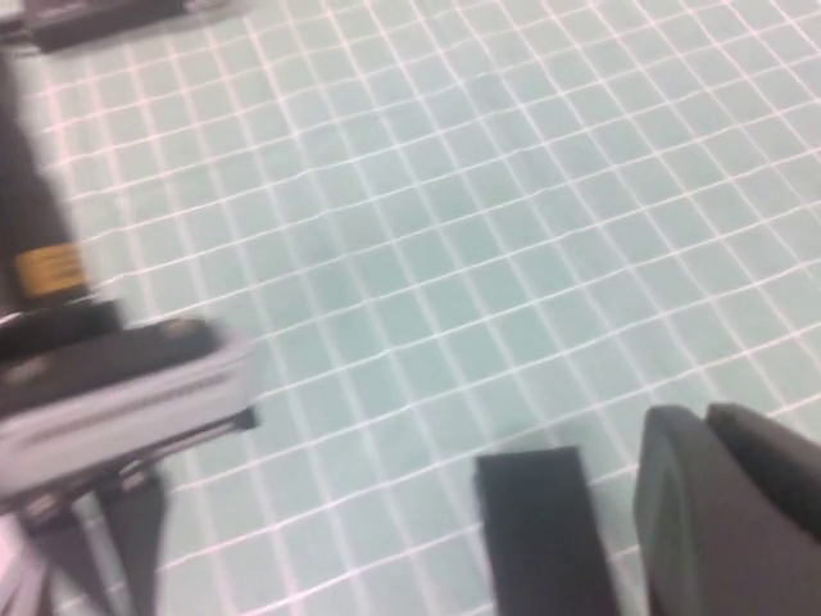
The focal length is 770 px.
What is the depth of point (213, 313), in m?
0.604
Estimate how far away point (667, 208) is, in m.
0.646
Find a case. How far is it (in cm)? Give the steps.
Position in the image: (539, 526)
Edges: (486, 547), (597, 526)
Span in the image = sqrt((597 - 486)^2 + (547 - 526)^2) = 113 px
Actual span: about 6.8 cm
Depth = focal length * actual span / span in the image = 770 * 6.8 / 113 = 46.3 cm
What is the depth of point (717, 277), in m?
0.606
